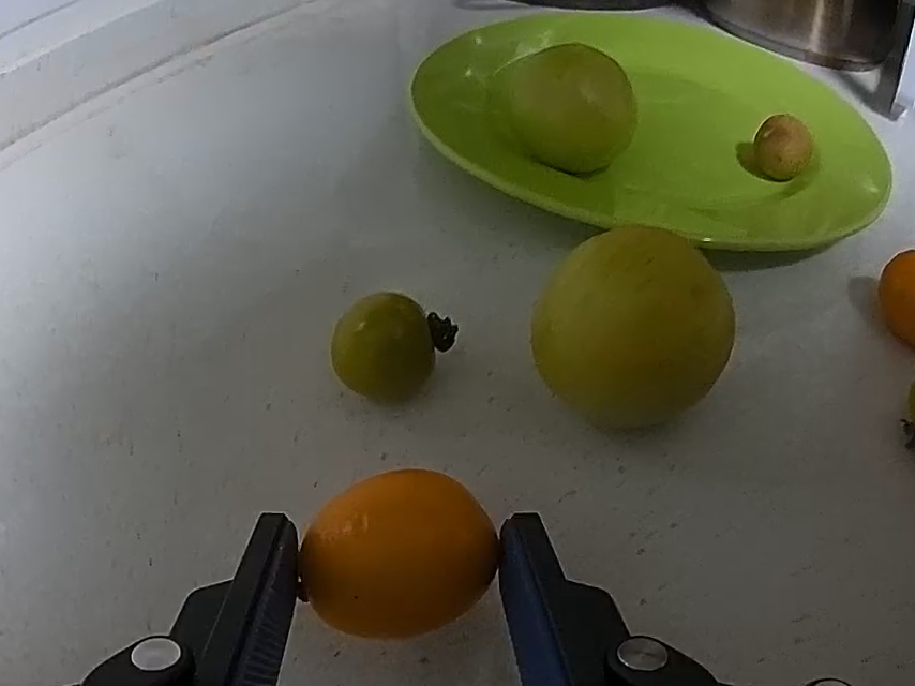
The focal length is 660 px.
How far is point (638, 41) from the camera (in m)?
0.324
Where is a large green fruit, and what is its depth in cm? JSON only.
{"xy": [633, 315], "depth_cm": 14.1}
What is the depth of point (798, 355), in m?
0.181
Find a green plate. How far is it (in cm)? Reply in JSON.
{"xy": [705, 88], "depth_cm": 30.0}
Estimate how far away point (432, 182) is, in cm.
25.7
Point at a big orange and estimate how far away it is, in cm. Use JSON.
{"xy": [402, 552], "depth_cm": 10.9}
